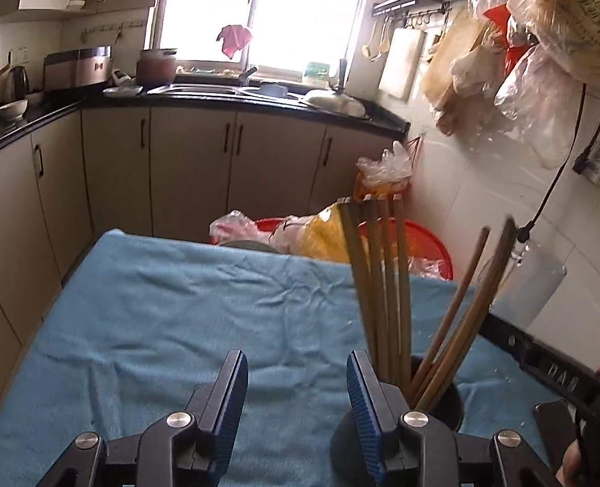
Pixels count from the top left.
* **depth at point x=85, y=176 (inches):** 49.7
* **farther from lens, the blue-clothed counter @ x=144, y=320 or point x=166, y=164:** point x=166, y=164
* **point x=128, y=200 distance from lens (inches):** 53.9
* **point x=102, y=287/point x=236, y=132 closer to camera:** point x=102, y=287
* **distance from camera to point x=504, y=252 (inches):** 7.8
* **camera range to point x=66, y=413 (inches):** 7.9
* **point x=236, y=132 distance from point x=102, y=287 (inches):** 41.0
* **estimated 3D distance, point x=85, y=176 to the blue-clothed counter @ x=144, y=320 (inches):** 53.0
